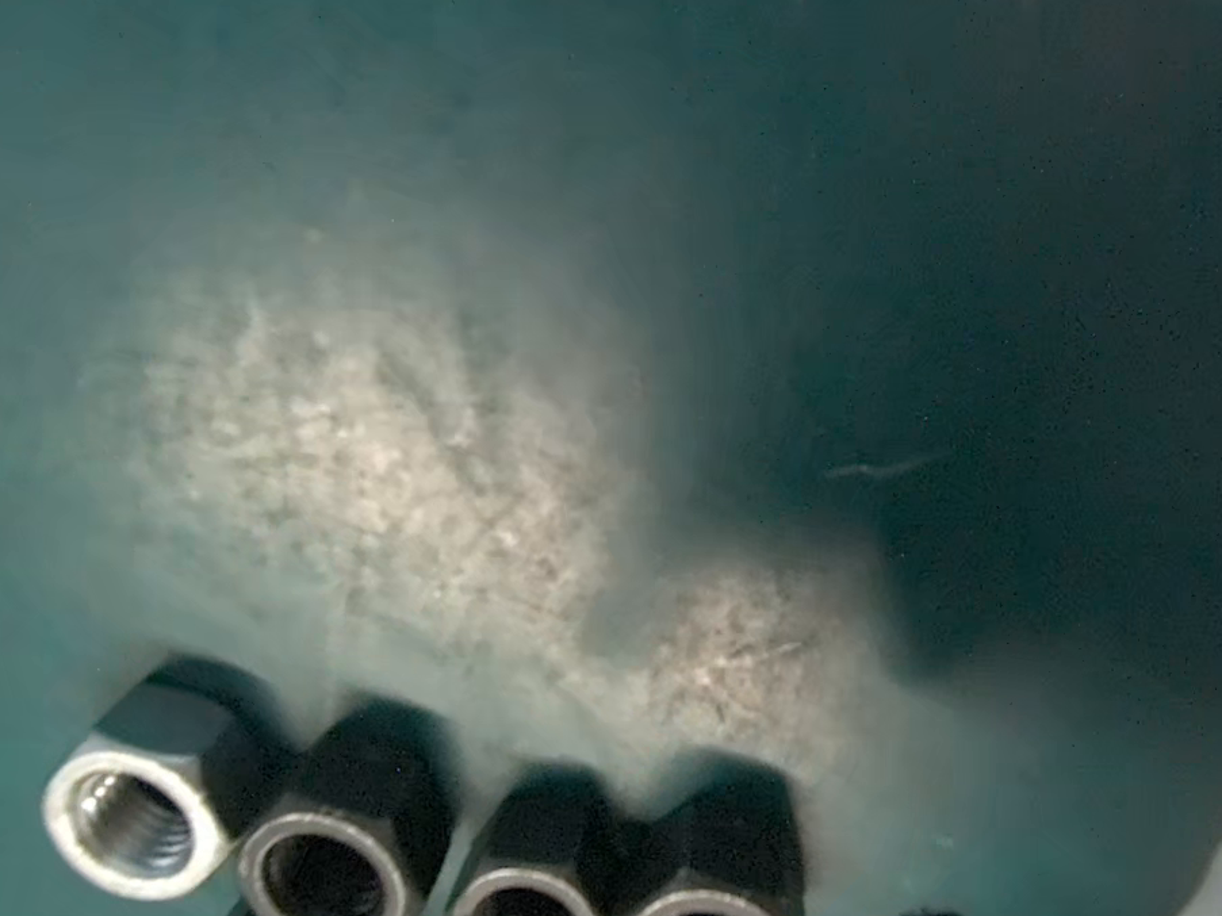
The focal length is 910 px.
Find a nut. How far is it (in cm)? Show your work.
Pixel: (156, 793)
Edges: (87, 878), (231, 710)
Size in pixels = sqrt((231 - 87)^2 + (878 - 710)^2) = 221 px
Real size ≈ 2.9 cm
Depth = focal length * real size / size in pixels = 910 * 2.9 / 221 = 11.9 cm
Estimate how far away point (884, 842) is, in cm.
12.5
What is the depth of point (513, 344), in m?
0.105
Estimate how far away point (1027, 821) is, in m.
0.122
